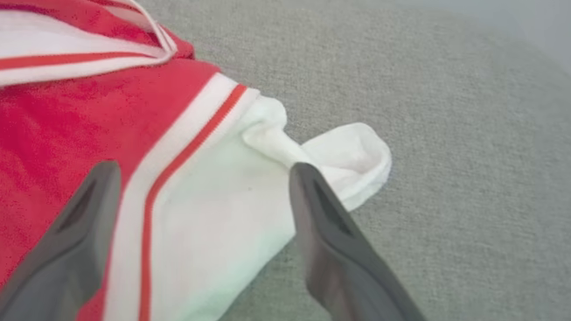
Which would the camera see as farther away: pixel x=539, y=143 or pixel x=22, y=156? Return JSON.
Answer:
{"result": "pixel x=539, y=143"}
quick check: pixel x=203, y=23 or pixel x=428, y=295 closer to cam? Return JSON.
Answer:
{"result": "pixel x=428, y=295"}
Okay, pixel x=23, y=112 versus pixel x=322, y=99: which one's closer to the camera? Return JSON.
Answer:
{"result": "pixel x=23, y=112"}
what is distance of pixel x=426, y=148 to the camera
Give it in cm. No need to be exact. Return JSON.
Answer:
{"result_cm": 24}
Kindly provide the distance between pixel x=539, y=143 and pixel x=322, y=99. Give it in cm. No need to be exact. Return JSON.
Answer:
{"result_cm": 12}
